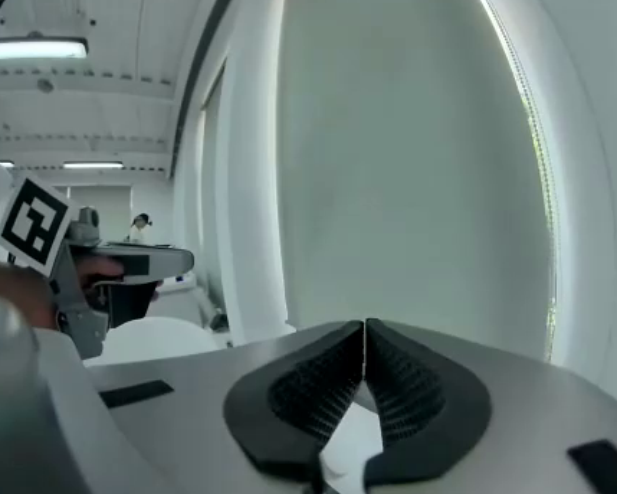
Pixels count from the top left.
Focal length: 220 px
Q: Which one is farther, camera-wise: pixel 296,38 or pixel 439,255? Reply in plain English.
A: Pixel 296,38 is the farther one.
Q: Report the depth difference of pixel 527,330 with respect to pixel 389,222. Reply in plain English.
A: Around -20.0 cm, I think.
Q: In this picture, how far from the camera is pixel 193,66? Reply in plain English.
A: Close to 185.1 cm.
